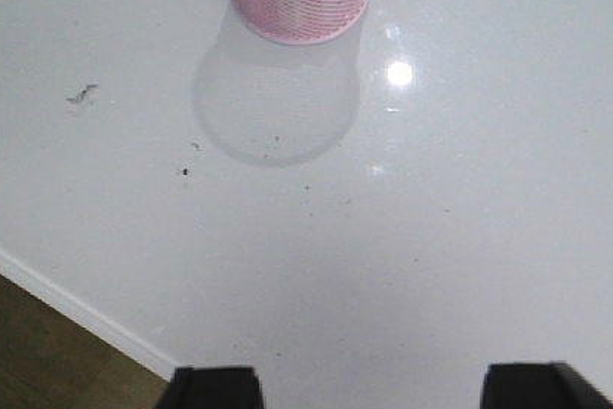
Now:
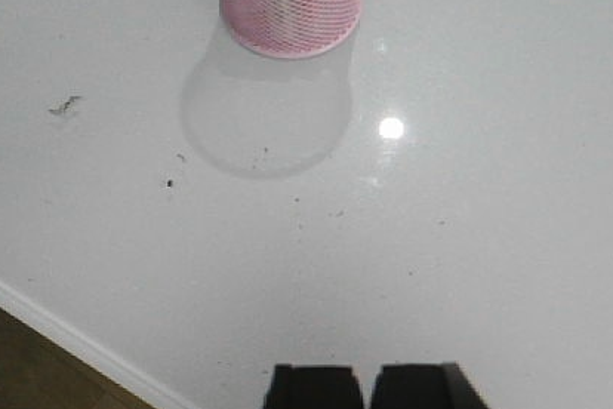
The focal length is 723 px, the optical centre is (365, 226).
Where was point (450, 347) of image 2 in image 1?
[456, 334]
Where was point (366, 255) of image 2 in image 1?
[374, 242]
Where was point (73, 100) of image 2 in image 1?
[89, 88]
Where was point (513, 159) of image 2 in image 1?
[516, 147]
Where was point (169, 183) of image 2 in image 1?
[184, 171]
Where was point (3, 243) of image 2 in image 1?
[29, 231]
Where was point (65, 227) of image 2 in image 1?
[87, 215]
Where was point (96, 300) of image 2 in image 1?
[119, 285]
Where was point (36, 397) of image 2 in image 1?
[55, 348]
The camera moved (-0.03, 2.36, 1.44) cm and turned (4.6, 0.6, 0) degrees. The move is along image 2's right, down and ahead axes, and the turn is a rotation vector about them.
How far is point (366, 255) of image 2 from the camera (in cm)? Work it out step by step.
In image 1: (374, 242)
Lens distortion: small
Without the rotation = (374, 242) rotated by (-4.6, -0.6, 0) degrees = (366, 300)
Shift in y = 300 - 255 = 45 px
Pixels from centre = 300 - 226 = 74 px
Depth = (focal length × move down - pixels from centre × move ahead) / shift = (723 × 2.36 - 74 × 1.44) / 45 = (1706.28 - 106.56) / 45 = 1599.72 / 45 = 35.5 cm
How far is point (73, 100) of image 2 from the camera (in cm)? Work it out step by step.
In image 1: (89, 88)
Lens distortion: small
Without the rotation = (89, 88) rotated by (-4.6, -0.6, 0) degrees = (84, 147)
Shift in y = 147 - 100 = 47 px
Pixels from centre = 147 - 226 = -79 px
Depth = (focal length × move down - pixels from centre × move ahead) / shift = (723 × 2.36 - (-79) × 1.44) / 47 = (1706.28 - (-113.76)) / 47 = 1820.04 / 47 = 38.7 cm
